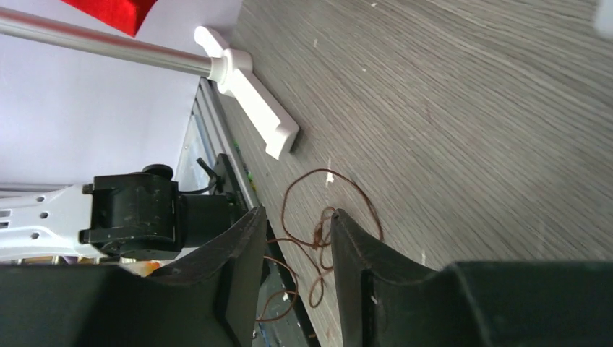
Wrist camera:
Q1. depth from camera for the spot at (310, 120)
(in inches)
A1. approx. 10.9 inches

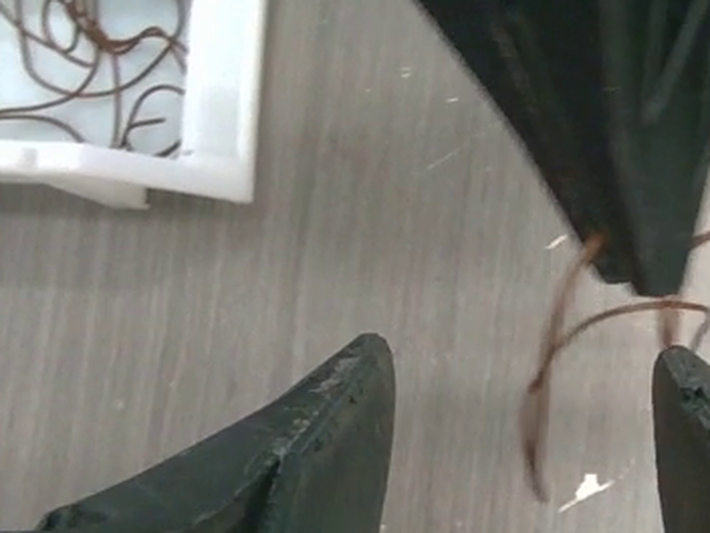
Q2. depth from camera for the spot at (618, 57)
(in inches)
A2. approx. 4.4 inches

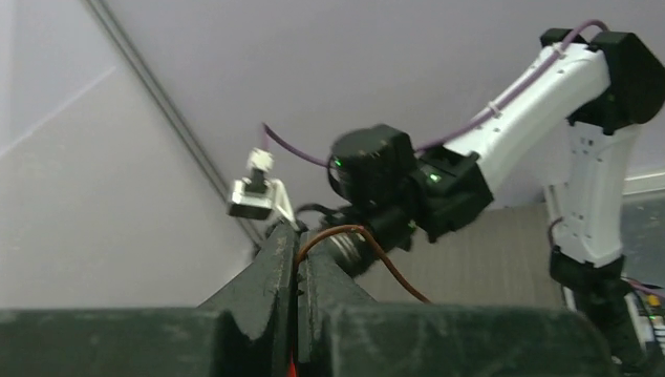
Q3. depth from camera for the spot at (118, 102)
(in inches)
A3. approx. 35.8 inches

